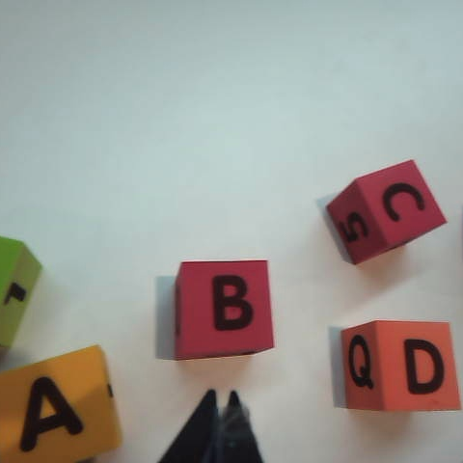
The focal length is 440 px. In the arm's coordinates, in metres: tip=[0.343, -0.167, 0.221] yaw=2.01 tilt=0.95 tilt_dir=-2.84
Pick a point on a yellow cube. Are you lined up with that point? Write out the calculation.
Yellow cube: at (53, 409)
Spot straight below the gripper: (183, 422)
Error right in the picture ~ -0.063 m
Error up in the picture ~ 0.003 m
Picture right, in the arm's axes = (cos(yaw), sin(yaw)) = (cos(2.01), sin(2.01)) = (-0.425, 0.905)
Picture up, in the arm's axes = (-sin(yaw), cos(yaw)) = (-0.905, -0.425)
Move = error right * picture right + error up * picture up = -0.063 * (-0.425, 0.905) + 0.003 * (-0.905, -0.425) = (0.024, -0.058) m
Target = tip + move = (0.343, -0.167) + (0.024, -0.058) = (0.367, -0.225) m
Length of the move = sqrt(0.024**2 + (-0.058)**2) = 0.063 m
Lined up (within 0.02 m)? 0.063 >= 0.02, so no
